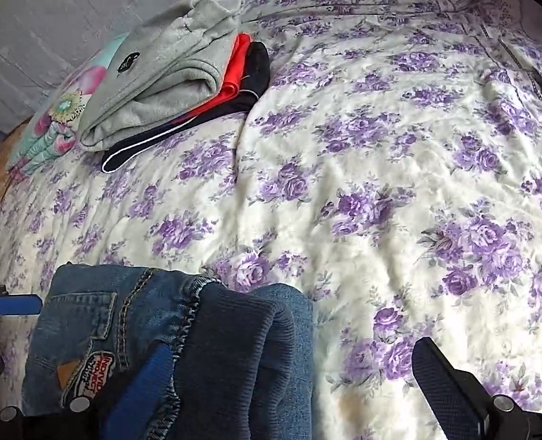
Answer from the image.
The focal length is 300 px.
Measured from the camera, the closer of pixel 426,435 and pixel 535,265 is pixel 426,435.
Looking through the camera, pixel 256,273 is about 0.204 metres away.
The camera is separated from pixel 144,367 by 0.086 metres.
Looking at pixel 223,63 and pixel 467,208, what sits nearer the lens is pixel 467,208.
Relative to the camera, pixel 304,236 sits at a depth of 0.207 metres.
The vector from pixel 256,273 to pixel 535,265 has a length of 0.189 metres.
